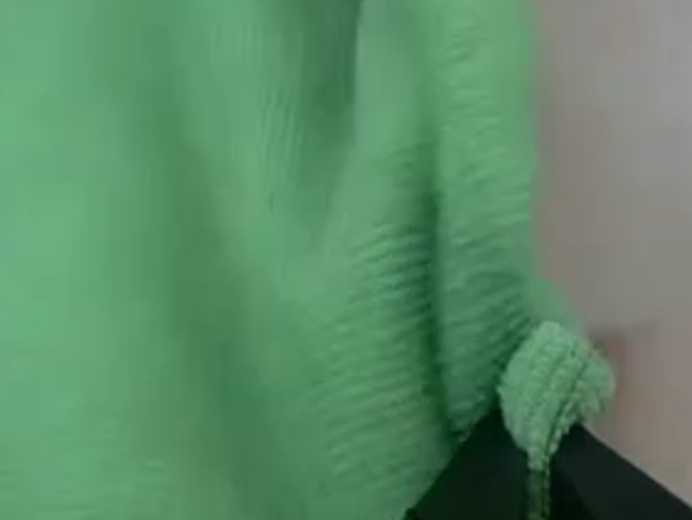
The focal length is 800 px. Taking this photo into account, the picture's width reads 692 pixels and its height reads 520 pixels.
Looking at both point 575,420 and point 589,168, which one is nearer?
point 575,420

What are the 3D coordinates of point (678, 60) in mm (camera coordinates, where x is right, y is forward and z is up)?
(85, 198, 51)

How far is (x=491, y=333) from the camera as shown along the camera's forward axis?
109mm

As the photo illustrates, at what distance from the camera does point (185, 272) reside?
0.131 meters

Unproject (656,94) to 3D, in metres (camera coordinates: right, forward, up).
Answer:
(0.076, 0.190, 0.041)

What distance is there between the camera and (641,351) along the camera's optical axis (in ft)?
0.483

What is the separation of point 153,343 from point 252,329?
0.048ft

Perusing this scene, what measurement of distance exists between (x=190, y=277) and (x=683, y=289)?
0.097m

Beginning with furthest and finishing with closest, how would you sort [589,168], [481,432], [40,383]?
[589,168]
[40,383]
[481,432]

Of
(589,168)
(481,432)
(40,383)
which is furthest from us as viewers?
(589,168)

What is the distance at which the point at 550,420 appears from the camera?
0.317 ft

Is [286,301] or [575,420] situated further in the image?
[286,301]

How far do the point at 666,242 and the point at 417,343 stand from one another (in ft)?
0.253

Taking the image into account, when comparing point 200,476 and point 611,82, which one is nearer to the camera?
point 200,476

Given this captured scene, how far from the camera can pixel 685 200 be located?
17.1 centimetres

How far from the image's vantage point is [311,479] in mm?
111

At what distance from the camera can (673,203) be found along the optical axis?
170 millimetres

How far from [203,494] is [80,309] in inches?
1.44

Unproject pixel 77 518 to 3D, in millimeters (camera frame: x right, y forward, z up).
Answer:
(-35, 110, -35)

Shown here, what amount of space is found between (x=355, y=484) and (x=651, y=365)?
69mm

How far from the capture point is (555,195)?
0.548ft

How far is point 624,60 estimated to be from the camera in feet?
0.641

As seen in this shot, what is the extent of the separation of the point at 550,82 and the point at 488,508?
5.33 inches
